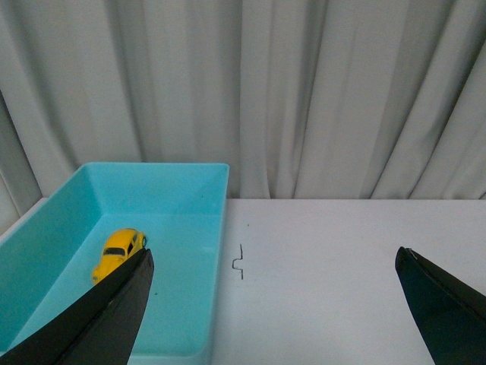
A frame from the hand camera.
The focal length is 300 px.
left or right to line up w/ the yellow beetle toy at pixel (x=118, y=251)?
Left!
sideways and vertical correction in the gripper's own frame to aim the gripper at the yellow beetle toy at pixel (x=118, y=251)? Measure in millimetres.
Shift 178 millimetres to the left and 213 millimetres down.
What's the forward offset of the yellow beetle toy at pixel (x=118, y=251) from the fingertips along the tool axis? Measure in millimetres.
237 millimetres in the pointing direction.
